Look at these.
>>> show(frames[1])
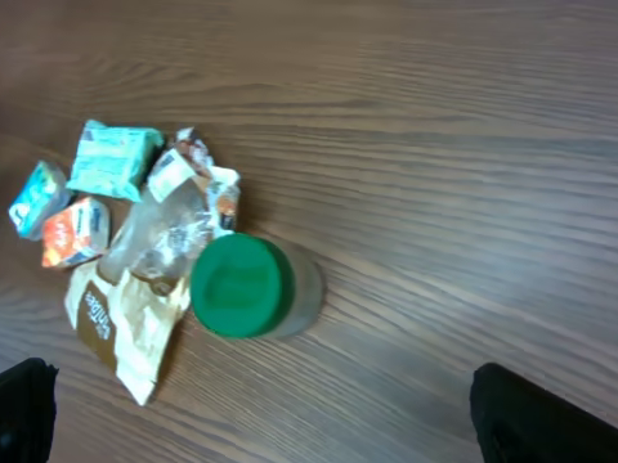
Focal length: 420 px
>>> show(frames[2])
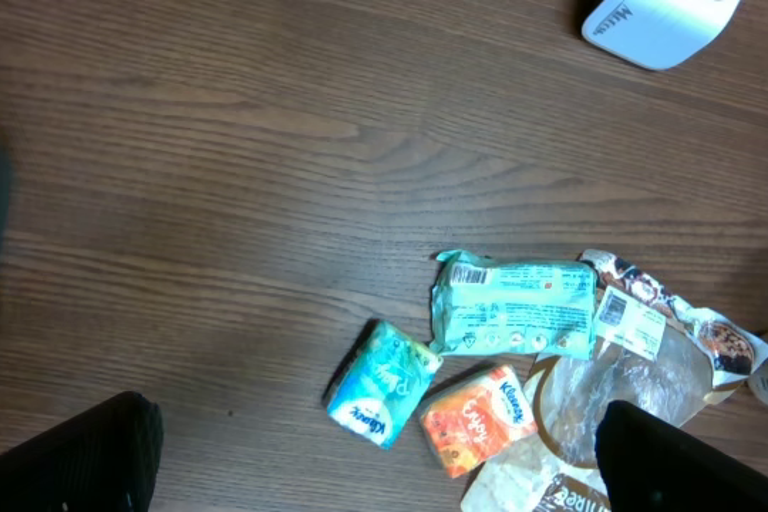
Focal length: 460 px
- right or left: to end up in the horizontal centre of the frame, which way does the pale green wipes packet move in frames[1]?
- Right.
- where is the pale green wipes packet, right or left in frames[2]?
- Right.
